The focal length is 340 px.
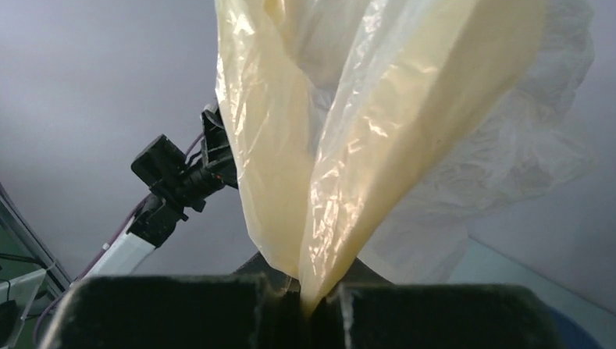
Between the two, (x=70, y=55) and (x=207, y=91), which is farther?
(x=207, y=91)

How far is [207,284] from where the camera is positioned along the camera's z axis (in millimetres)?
33

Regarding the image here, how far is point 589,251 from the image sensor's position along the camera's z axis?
2.334ft

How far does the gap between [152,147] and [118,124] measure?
1.216ft

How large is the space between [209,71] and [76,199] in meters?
0.440

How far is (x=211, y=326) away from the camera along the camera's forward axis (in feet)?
0.099

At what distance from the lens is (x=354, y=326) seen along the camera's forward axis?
0.033 metres

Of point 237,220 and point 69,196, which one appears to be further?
point 237,220

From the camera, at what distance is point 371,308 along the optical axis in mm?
32

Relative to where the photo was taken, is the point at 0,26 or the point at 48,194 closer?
the point at 0,26

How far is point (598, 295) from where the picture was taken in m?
0.735

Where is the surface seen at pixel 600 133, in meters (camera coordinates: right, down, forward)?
(0.536, -0.076, 0.606)

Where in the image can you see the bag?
(381,99)

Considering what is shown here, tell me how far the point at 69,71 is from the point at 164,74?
7.42 inches

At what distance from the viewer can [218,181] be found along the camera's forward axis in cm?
51.3

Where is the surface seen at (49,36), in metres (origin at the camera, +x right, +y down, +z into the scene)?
(-0.528, -0.282, 0.678)

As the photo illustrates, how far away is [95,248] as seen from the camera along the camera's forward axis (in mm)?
846

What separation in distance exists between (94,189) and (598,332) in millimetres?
1166
